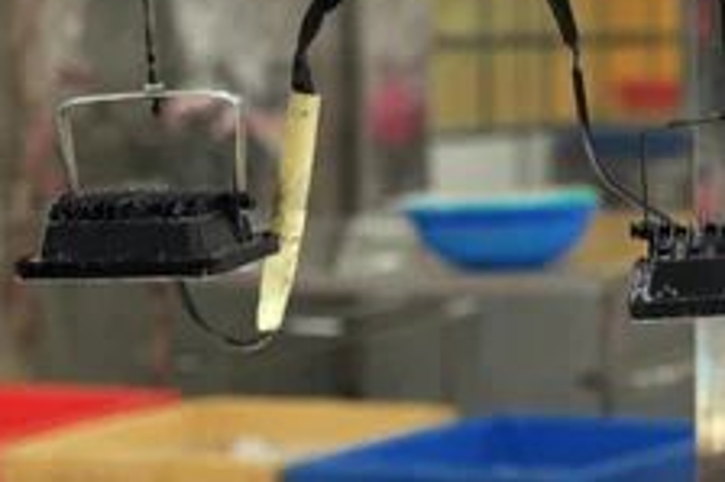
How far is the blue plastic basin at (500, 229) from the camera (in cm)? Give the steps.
Endpoints: (404, 215), (598, 205)
Physical size: about 38.1 cm
Size in the image = sqrt((598 - 404)^2 + (215 - 205)^2) = 194 px
Focal length: about 2390 px
Distance from the camera = focal length * physical size / size in the image = 2390 * 38.1 / 194 = 469.4 cm
